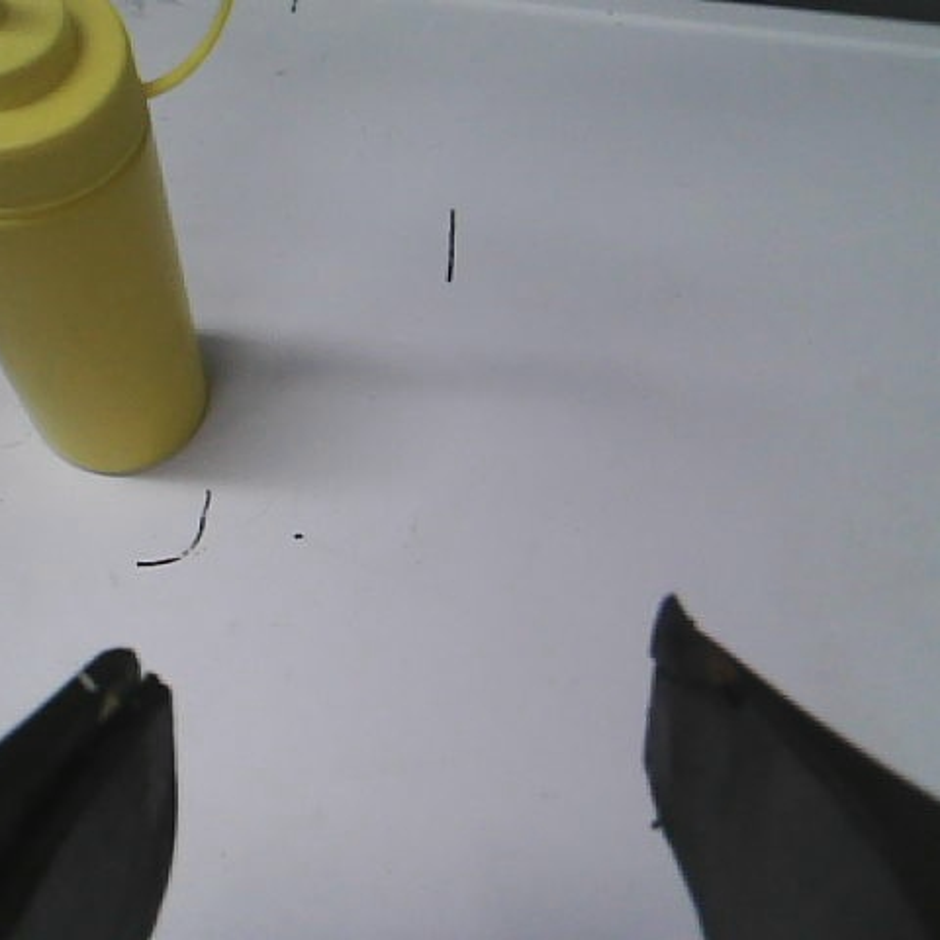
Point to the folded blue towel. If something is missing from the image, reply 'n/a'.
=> n/a
